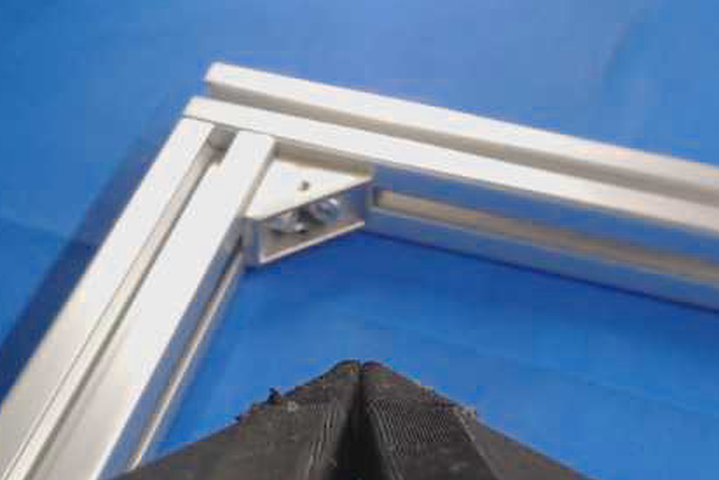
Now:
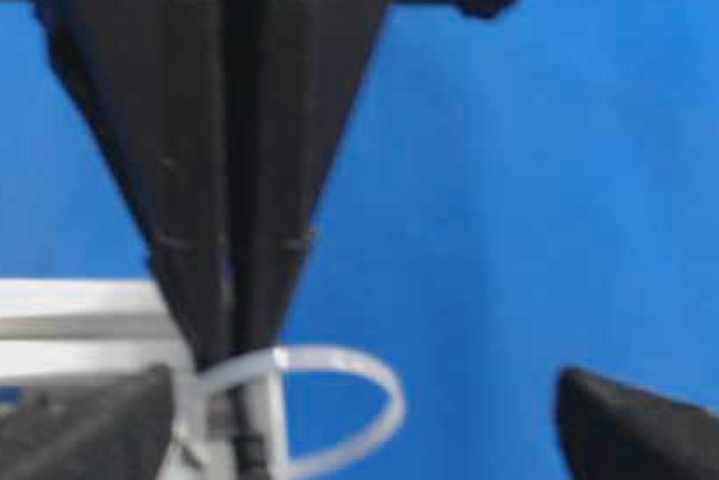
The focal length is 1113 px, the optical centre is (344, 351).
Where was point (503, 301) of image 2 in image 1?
out of view
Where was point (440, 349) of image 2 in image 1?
out of view
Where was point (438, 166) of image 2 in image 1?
out of view
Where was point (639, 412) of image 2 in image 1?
on the gripper
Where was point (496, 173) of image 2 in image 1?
out of view
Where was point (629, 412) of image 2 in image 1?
on the gripper
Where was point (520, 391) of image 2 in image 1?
out of view
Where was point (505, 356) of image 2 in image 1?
out of view
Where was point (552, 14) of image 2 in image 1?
out of view
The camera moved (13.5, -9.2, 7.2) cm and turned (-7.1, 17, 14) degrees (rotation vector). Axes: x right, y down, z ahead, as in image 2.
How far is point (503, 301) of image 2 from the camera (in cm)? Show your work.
Same point in image 1: out of view, so can't triangulate
Depth by eye ≈ 32.5 cm
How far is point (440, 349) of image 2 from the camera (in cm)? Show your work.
Same point in image 1: out of view, so can't triangulate
Depth by eye ≈ 31.1 cm
